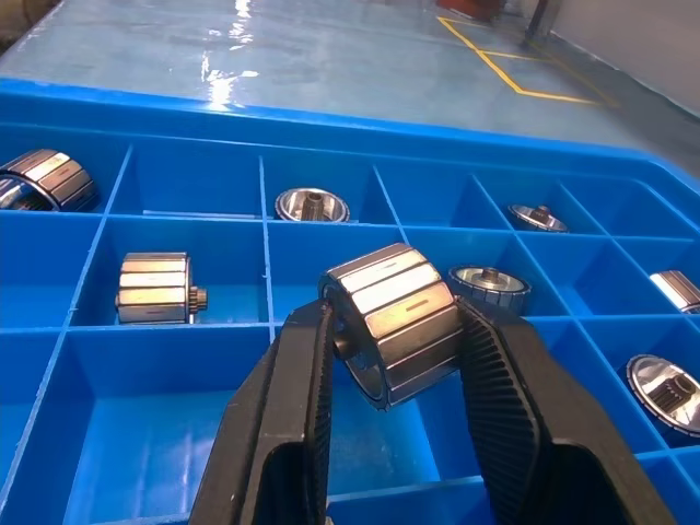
Operator: Looking at this photo, what's the depth of the point at (341, 187)?
Robot: It's about 8.1 inches away.
Operator: Report the depth value at the roller seen at (392, 319).
Robot: Estimated at 3.3 inches.
Operator: Find the real distance, not the image one, between the point at (186, 247) and the point at (25, 196).
Robot: ~2.3 inches
Operator: farther from camera: the point at (186, 247) than the point at (142, 486)? Yes or no?
Robot: Yes.
Operator: distance from camera to the point at (153, 382)?
Robot: Approximately 5.4 inches.
Operator: Compute the depth of the point at (276, 207) in camera coordinates.
Robot: It's 7.2 inches away.
Operator: Does the gap between the lens and the point at (25, 196) exceed 3 inches? Yes or no?
Robot: Yes.
Operator: At what distance from the camera does the point at (203, 171) appear?
Robot: Estimated at 7.3 inches.
